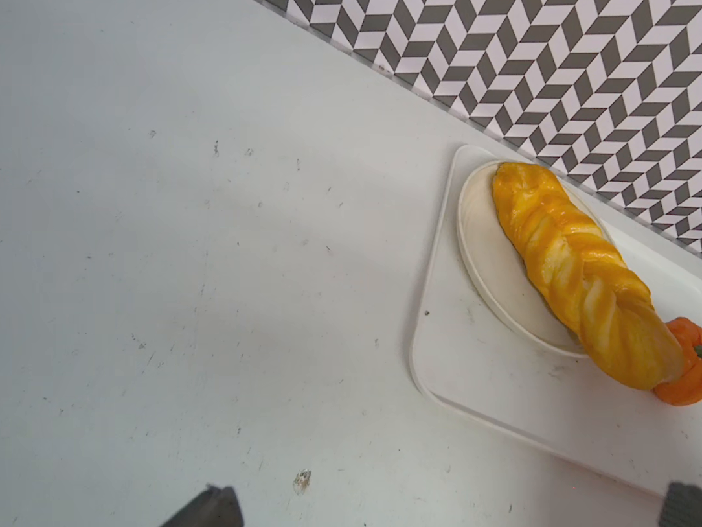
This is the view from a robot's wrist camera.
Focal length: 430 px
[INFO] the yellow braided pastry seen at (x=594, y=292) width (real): 0.08 meters
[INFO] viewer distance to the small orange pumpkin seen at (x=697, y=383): 0.39 meters
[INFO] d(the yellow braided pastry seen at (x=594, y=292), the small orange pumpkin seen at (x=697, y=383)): 0.13 meters
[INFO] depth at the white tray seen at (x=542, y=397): 0.36 meters
